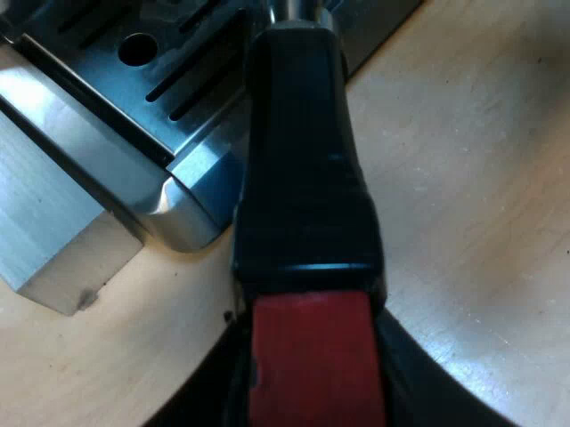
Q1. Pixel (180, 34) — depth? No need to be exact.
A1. Around 26 cm.

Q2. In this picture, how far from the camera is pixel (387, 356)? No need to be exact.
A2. 8 cm or so.

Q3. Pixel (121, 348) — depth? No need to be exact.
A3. Maybe 27 cm.

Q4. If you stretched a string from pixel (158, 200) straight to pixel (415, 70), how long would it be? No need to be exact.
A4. Somewhere around 17 cm.

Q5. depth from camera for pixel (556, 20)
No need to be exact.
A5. Around 32 cm.

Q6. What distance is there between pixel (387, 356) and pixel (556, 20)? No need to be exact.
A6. approx 31 cm

